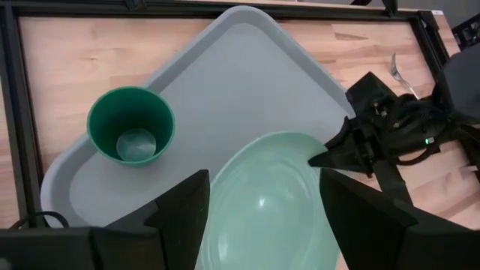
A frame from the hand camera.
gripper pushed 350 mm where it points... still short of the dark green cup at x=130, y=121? No
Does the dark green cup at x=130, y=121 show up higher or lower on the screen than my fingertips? Higher
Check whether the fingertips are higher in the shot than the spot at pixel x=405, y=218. Yes
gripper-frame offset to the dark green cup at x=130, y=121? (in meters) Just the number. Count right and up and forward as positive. -0.153, -0.030, 0.200
